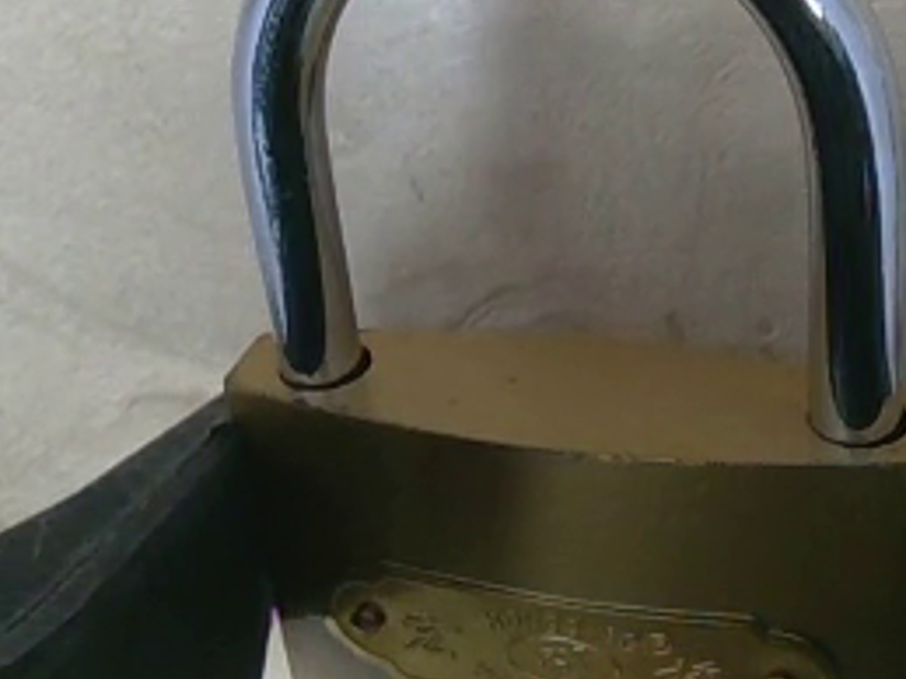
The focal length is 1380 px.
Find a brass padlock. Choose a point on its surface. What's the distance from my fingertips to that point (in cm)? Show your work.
Where the fingertips would meet: pixel (602, 432), depth: about 14.9 cm
Brass padlock: pixel (613, 593), depth: about 12.3 cm
Forward = object depth - fingertip depth = 12.3 - 14.9 = -2.6 cm
Right of the fingertips: about 0.1 cm
Down from the fingertips: about 1.1 cm
Straight-line distance = sqrt(forward^2 + right^2 + down^2) = sqrt((-2.6)^2 + 0.1^2 + 1.1^2) = 2.8 cm
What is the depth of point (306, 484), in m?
0.13
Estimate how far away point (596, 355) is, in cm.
13.5
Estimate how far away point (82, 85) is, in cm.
15.7
